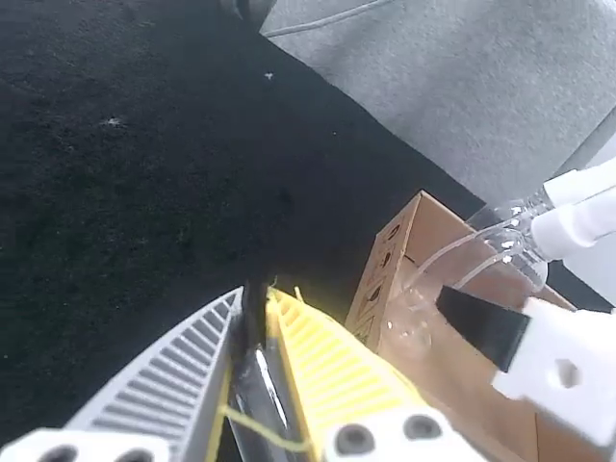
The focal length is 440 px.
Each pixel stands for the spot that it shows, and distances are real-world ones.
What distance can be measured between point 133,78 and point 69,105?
5.6cm

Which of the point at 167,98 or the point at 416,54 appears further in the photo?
the point at 416,54

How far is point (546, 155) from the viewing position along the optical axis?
1.503 ft

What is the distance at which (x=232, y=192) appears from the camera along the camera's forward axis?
281mm

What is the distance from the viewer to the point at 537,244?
220 millimetres

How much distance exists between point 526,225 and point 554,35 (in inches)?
11.74

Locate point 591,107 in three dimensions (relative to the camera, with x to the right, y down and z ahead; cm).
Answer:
(28.8, -11.8, 42.8)

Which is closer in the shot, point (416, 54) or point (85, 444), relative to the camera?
point (85, 444)

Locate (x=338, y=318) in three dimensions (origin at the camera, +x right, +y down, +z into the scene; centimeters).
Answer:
(2.5, 5.4, 26.3)

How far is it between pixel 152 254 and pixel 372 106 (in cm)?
34.7

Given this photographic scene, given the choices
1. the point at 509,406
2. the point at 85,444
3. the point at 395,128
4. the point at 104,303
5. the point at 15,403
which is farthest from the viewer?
the point at 395,128

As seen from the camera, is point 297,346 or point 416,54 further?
point 416,54

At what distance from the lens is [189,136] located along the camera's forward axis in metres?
0.29

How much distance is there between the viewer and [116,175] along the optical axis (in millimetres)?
244

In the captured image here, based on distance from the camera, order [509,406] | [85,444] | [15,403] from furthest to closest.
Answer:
1. [509,406]
2. [15,403]
3. [85,444]

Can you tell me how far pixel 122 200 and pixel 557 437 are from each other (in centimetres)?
29.9

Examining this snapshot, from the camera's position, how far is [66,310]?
0.621 ft

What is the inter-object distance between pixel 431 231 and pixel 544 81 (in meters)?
0.24

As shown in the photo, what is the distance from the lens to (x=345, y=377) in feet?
0.32

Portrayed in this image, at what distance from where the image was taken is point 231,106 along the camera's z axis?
1.102 feet

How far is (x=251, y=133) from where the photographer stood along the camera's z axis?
32.9 centimetres

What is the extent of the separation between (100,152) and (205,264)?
0.288 feet

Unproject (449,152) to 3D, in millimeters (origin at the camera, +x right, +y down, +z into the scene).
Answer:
(168, -83, 484)
